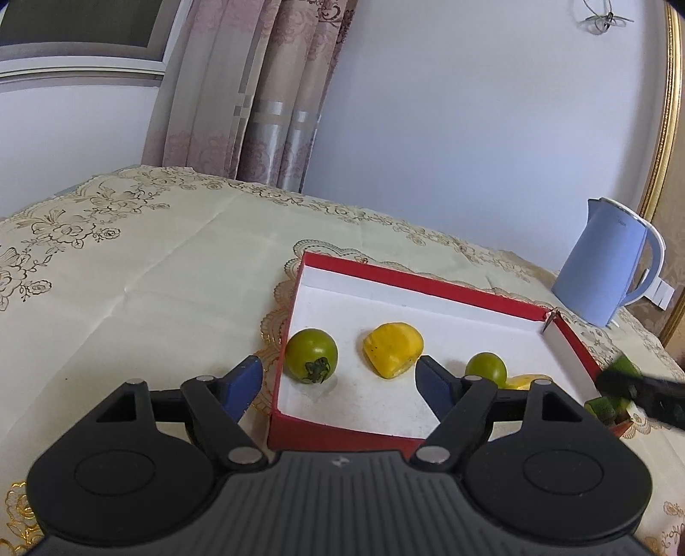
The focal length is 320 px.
**Give me the depth of the embroidered tablecloth at (129, 274). Roughly is fine. Say it as you would aloud.**
twenty-four centimetres

**Give me the depth of pixel (609, 231). Roughly is fine. Say it as you would aloud.**
forty-three centimetres

**Give me the depth of the smaller green tomato at (486, 368). Roughly is fine. Say it as you would aloud.**
twenty-two centimetres

**Give me the depth of pixel (147, 376). Roughly is fine. Say it as you would aloud.**
seventeen centimetres

**Give me the depth of pixel (364, 102). Roughly is fine. Say it as you would aloud.**
one hundred twelve centimetres

**Give me the depth of pixel (96, 293). Roughly is fine. Say it as you would aloud.**
twenty-one centimetres

